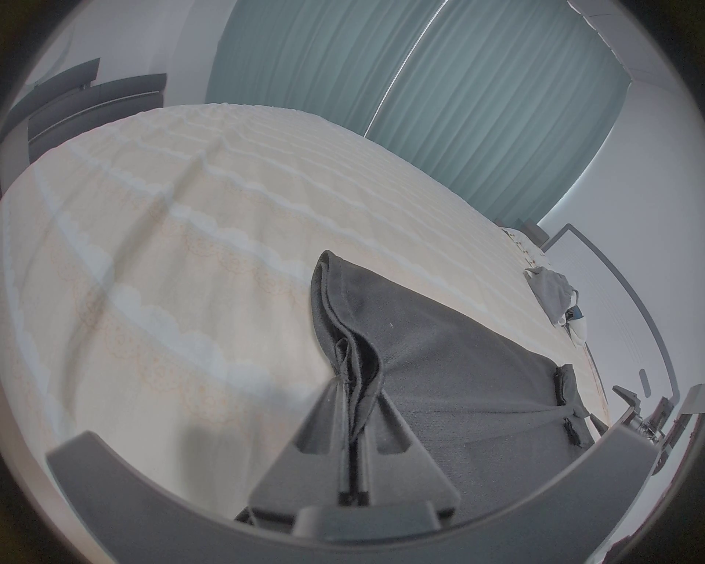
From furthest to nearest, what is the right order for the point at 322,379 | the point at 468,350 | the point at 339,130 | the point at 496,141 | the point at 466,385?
the point at 496,141
the point at 339,130
the point at 468,350
the point at 466,385
the point at 322,379

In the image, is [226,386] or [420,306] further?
[420,306]

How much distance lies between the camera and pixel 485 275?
1.005 feet

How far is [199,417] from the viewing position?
0.183ft

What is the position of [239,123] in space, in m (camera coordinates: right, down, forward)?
(-0.234, -0.330, 0.288)

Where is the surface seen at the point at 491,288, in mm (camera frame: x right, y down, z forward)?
(239, 11, 281)

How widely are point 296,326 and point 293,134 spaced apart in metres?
0.471

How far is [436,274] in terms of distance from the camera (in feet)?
0.711

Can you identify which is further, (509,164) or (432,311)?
(509,164)

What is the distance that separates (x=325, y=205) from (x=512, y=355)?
28.1cm

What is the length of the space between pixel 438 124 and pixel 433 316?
1.567 meters

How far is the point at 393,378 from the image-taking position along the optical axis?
4.22 inches

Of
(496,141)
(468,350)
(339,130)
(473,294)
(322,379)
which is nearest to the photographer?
(322,379)

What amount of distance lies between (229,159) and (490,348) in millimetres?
367

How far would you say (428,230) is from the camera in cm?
29.9

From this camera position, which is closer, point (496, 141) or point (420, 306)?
point (420, 306)

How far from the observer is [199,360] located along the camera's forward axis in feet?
0.229

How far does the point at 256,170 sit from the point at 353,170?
20.2 centimetres

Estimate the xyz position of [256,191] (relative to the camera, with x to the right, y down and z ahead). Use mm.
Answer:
(-94, -90, 166)

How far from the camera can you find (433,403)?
105mm

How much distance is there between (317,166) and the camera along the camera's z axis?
274 millimetres

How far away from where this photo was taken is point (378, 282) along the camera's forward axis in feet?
0.483

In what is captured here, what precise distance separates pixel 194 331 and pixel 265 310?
40 mm
